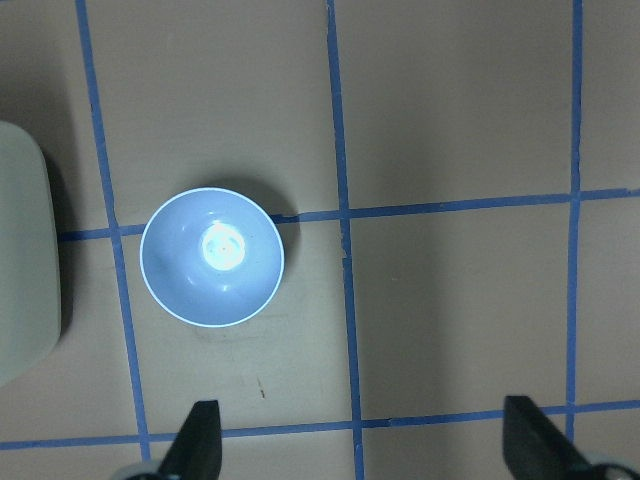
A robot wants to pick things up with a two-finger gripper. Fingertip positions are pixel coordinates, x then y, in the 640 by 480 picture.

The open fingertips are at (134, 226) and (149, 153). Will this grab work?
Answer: No

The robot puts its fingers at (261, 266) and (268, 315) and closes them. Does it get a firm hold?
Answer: No

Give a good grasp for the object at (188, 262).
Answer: [[173, 188], [209, 240]]

